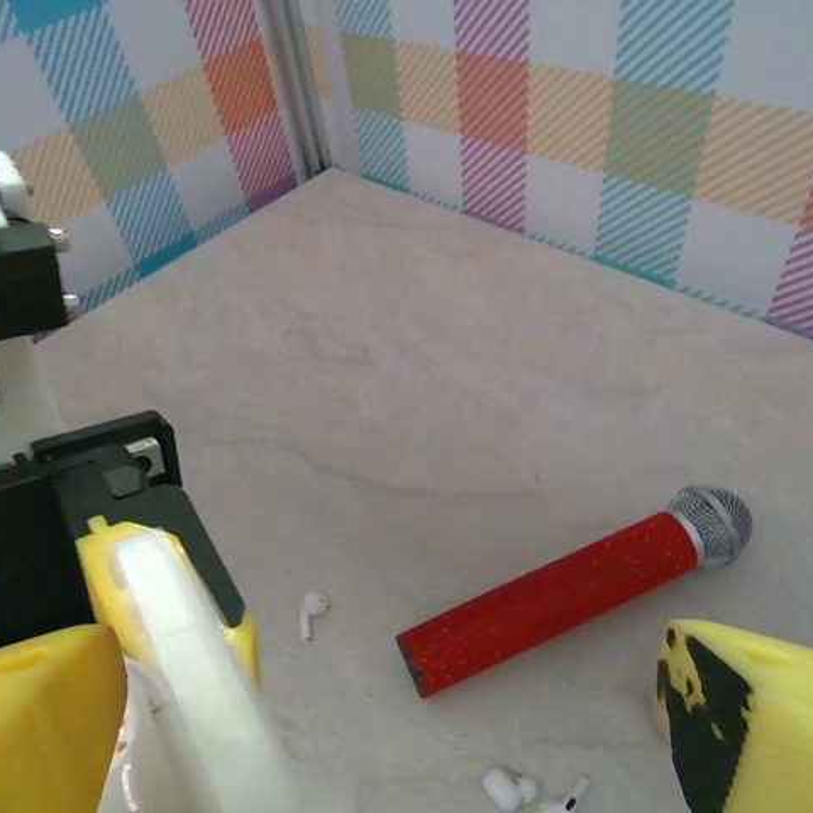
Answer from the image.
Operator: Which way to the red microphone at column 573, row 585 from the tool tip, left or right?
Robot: Right.
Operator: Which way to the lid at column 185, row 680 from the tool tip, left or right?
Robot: Left.
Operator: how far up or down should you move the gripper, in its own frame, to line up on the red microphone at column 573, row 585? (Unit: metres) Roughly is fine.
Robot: Down: 0.19 metres.
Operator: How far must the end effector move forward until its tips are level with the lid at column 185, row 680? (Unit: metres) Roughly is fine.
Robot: Approx. 0.01 metres.
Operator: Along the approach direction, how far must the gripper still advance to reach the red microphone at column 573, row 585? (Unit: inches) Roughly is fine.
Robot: Approx. 9 inches.
